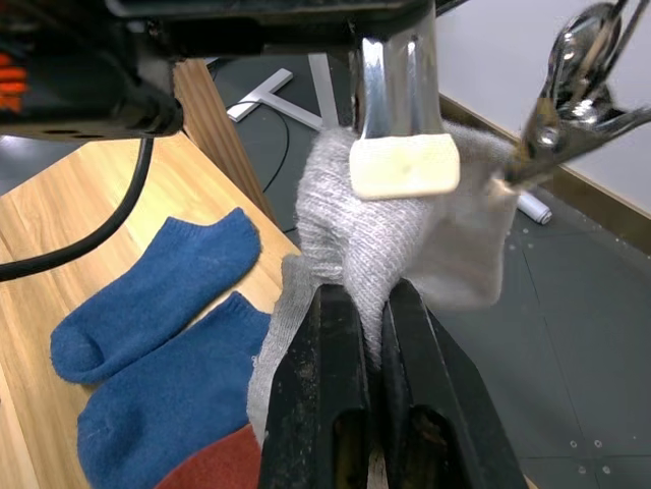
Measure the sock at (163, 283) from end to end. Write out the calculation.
Actual size: about 18.0 cm
Endpoints: (58, 374), (244, 214)
Size in the image = sqrt((244 - 58)^2 + (374 - 214)^2) = 245 px
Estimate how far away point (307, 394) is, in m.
0.062
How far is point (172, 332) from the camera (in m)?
0.301
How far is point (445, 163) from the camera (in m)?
0.083
